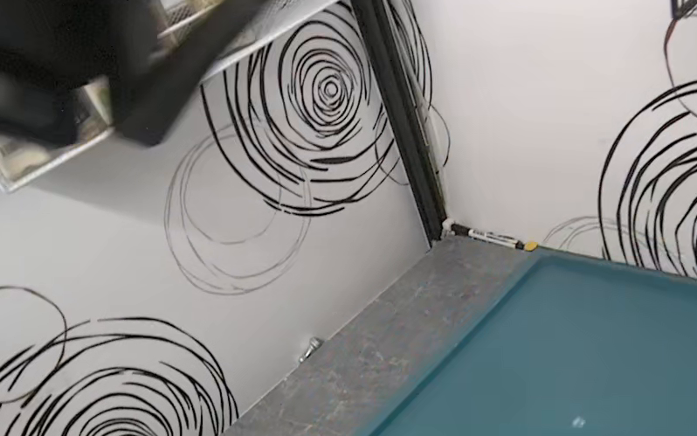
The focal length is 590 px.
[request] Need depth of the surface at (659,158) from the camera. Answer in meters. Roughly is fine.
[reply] In this image, the depth of the surface at (659,158) is roughly 0.63 meters.
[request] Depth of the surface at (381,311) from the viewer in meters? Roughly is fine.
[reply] Seen from the camera, the surface at (381,311) lies at a depth of 0.78 meters.
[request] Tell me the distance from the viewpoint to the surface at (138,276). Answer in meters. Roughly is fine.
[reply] The z-distance from the camera to the surface at (138,276) is 0.68 meters.
